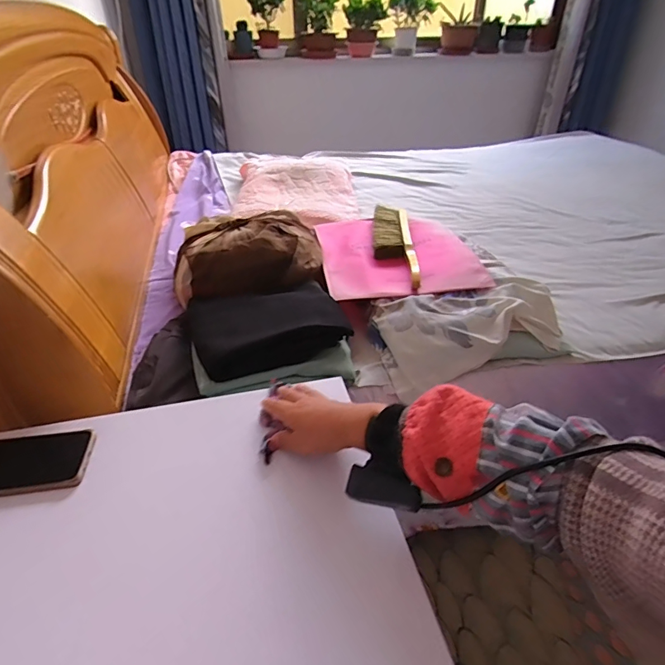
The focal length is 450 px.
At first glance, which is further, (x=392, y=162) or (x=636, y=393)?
(x=392, y=162)

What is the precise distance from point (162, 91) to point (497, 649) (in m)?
2.45

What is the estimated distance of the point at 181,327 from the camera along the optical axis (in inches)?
31.63

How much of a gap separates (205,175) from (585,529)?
1566 mm

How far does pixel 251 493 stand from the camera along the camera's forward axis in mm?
491

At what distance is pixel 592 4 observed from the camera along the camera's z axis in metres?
1.95

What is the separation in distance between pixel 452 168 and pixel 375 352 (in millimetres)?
1518

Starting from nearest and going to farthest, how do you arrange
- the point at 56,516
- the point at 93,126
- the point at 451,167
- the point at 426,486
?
the point at 426,486 < the point at 56,516 < the point at 93,126 < the point at 451,167

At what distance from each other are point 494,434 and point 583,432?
0.214ft

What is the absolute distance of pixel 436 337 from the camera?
0.79 meters

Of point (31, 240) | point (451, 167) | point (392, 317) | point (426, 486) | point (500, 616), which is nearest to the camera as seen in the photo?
point (426, 486)

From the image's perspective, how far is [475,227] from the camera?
1.45 m

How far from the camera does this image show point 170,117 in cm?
220.5

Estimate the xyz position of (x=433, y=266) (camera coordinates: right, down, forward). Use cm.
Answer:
(22.2, -14.5, 98.4)

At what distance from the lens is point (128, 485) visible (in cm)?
48.8

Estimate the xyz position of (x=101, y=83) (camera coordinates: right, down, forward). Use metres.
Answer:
(-0.689, -0.744, 1.335)

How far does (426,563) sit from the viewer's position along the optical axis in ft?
3.19

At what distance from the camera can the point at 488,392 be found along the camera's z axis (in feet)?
2.59

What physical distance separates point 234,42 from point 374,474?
2477 millimetres

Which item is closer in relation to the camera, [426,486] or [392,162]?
[426,486]

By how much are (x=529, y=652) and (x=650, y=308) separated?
0.78 m

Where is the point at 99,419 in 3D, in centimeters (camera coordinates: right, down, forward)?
(-28.7, 10.8, 55.0)
